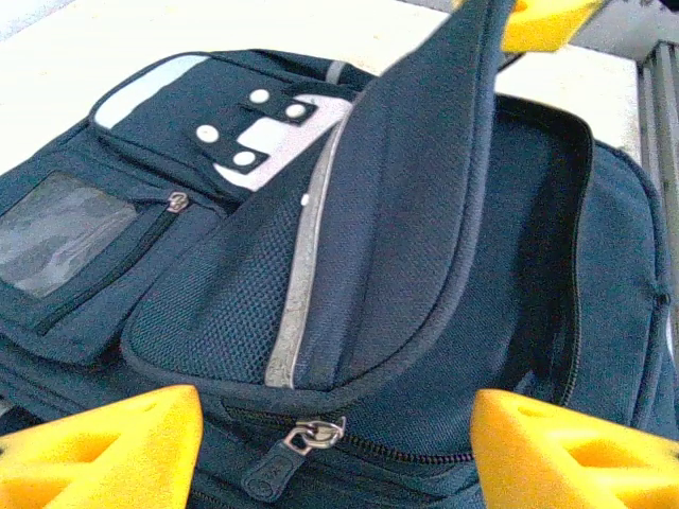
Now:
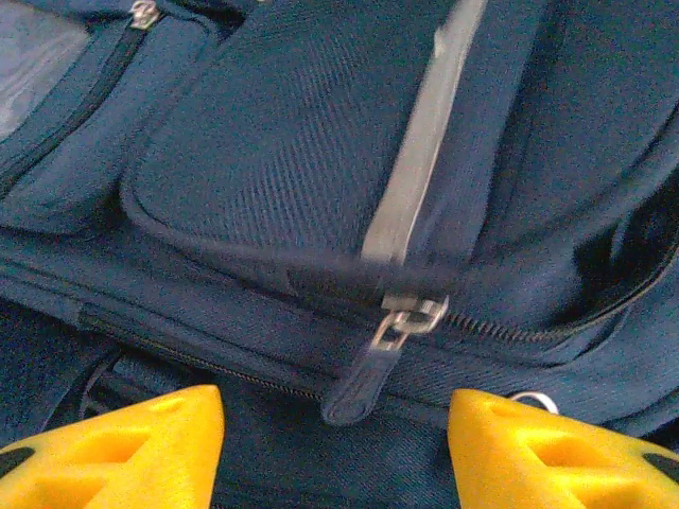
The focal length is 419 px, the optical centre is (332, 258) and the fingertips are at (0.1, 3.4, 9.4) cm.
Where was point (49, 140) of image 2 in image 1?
[89, 291]
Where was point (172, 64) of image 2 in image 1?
[190, 237]
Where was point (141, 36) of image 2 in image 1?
[173, 217]
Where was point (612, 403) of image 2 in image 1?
out of view
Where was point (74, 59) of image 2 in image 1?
[123, 230]
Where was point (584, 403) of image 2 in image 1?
out of view
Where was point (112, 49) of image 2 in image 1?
[150, 224]
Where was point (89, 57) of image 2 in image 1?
[133, 229]
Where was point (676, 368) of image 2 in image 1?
out of view
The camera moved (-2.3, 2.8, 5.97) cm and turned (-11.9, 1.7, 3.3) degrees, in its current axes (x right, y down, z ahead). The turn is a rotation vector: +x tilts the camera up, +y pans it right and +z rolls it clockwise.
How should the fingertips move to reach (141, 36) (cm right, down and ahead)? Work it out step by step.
Match in image 1: (173, 217)
Lens distortion: small
With the camera's turn undone = (173, 217) rotated by (11.9, -1.7, -3.3) degrees = (147, 135)
Parallax in y = 135 - 36 = 99 px
Pixels from centre = 135 - 258 = -123 px
Depth = (focal length * move down - pixels from centre * move ahead) / parallax = (419 * 2.8 - (-123) * 5.97) / 99 = (1173.2 - (-734.31)) / 99 = 1907.51 / 99 = 19.3 cm
Right of the camera: about -8.9 cm
Down from the camera: about -10.4 cm
From the fingertips = (right, down, depth) - fingertips = (-8.9, -10.4, 19.3) - (0.1, 3.4, 9.4) = (-9.0, -13.8, 9.9) cm
Would the fingertips close on that exact spot? no
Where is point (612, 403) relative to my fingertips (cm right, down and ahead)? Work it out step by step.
Match in image 1: out of view, so can't triangulate
Depth by eye: about 10.5 cm
Right of the camera = (x - centre x) * depth / focal length = (612 - 332) * 10.5 / 419 = 7.0 cm
Down from the camera = (y - centre y) * depth / focal length = (403 - 258) * 10.5 / 419 = 3.6 cm
From the fingertips = (right, down, depth) - fingertips = (7.0, 3.6, 10.5) - (0.1, 3.4, 9.4) = (6.9, 0.2, 1.1) cm
Would the fingertips close on that exact spot? no
